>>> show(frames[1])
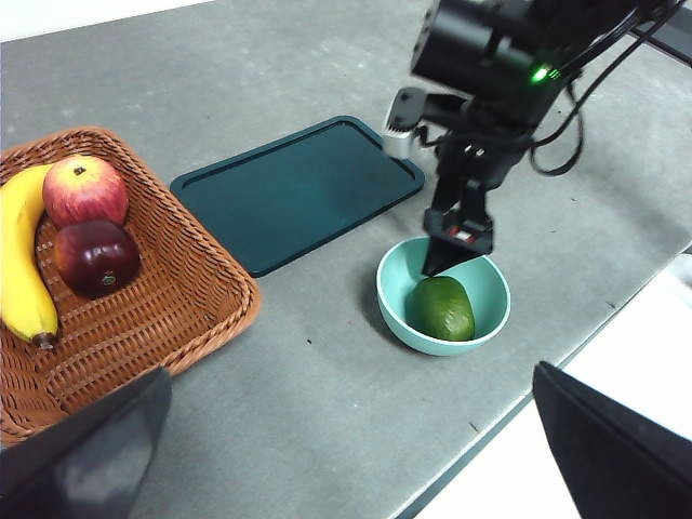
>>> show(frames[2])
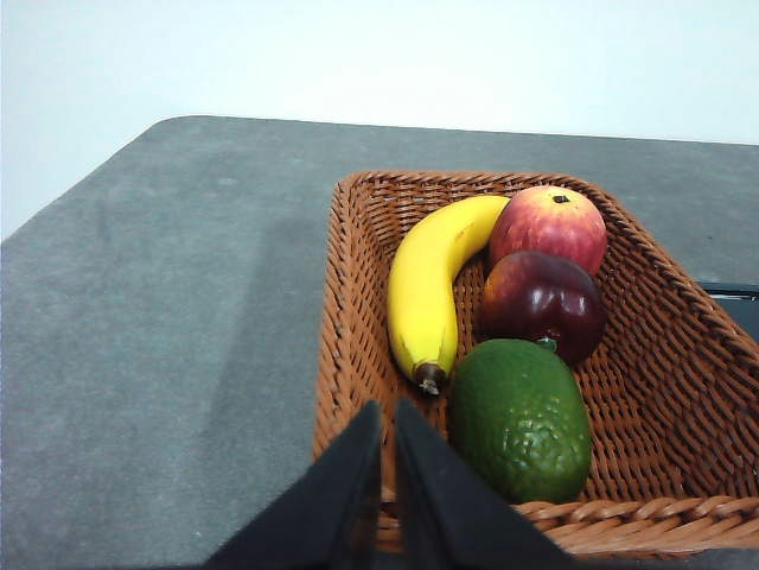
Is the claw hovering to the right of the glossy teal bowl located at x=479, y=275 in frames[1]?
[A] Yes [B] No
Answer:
[B] No
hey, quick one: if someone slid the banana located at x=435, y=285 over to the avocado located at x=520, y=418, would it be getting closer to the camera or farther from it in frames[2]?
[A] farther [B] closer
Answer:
[B] closer
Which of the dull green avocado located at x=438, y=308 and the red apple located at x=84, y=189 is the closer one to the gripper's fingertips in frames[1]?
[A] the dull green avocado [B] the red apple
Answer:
[A] the dull green avocado
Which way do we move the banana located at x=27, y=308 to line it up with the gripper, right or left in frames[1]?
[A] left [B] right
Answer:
[B] right
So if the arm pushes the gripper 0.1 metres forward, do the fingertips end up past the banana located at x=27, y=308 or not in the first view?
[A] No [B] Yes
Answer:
[A] No
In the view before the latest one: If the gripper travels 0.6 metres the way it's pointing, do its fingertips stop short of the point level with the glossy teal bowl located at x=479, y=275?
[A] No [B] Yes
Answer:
[A] No
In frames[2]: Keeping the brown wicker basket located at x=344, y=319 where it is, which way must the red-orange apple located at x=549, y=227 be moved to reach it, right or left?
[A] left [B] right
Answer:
[A] left
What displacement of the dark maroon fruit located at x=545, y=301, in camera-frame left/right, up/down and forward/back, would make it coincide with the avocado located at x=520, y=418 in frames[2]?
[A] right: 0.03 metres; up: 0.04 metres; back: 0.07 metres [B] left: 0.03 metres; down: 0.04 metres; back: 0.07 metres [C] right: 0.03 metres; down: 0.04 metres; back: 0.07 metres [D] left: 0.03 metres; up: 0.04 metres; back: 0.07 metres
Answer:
[B] left: 0.03 metres; down: 0.04 metres; back: 0.07 metres
